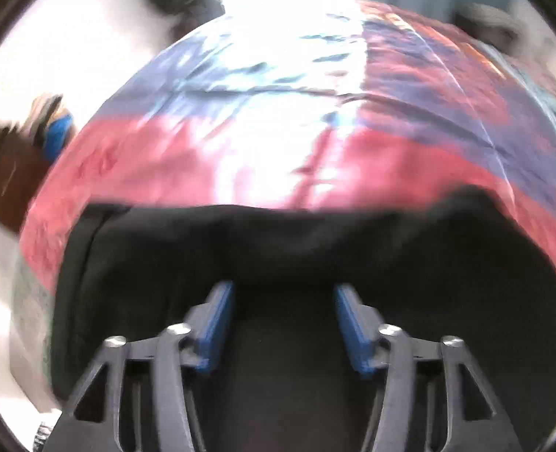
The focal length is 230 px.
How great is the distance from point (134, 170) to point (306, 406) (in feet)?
0.735

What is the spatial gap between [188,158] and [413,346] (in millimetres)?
198

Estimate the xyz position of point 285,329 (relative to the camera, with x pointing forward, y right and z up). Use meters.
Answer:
(0.099, 0.003, -0.048)

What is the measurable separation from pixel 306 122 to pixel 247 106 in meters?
0.066

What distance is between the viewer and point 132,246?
0.311ft

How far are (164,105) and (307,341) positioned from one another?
0.290 m

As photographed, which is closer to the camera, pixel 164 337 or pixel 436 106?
pixel 164 337

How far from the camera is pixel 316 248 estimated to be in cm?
10.1

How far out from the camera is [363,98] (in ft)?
0.687

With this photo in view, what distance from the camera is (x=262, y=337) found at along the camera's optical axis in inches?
3.77

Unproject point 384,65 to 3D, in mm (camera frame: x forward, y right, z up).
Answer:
(259, 165, 253)

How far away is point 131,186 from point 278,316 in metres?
0.169

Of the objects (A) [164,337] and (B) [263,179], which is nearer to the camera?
(A) [164,337]

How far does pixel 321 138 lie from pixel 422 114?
0.141m

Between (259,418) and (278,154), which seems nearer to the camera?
(259,418)

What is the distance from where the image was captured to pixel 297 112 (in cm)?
19.9

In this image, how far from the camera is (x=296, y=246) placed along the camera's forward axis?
0.334ft

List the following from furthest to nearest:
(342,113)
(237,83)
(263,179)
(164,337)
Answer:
(237,83)
(342,113)
(263,179)
(164,337)

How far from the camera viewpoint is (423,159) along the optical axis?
0.166 meters

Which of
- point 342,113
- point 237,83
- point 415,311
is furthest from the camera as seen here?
point 237,83

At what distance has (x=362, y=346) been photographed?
0.205ft

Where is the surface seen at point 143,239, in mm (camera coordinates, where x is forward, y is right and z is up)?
(97, -65, -7)

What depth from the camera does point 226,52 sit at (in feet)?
0.977
